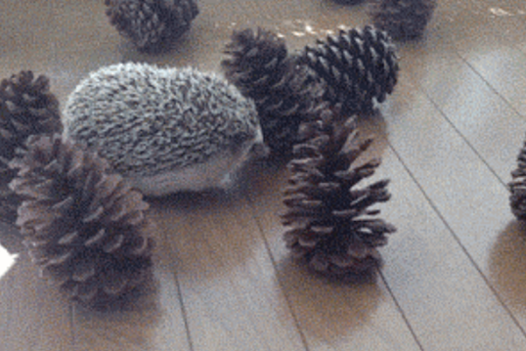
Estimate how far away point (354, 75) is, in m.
0.709
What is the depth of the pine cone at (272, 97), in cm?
64.1
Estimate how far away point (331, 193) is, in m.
0.510
